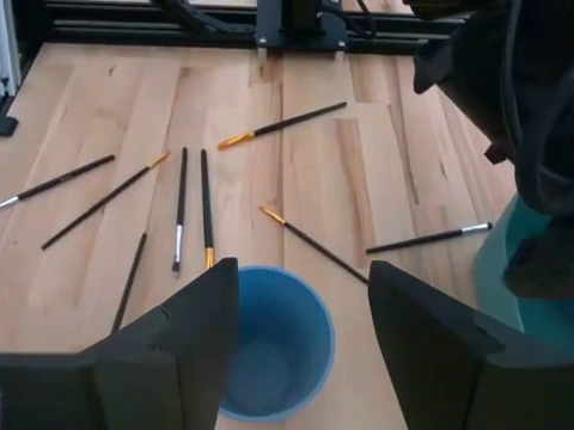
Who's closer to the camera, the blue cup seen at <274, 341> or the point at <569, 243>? The point at <569, 243>.
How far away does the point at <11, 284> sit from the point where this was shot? ~34.3 cm.
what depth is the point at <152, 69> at ~51.0 cm.
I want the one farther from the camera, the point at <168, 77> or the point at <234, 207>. The point at <168, 77>.
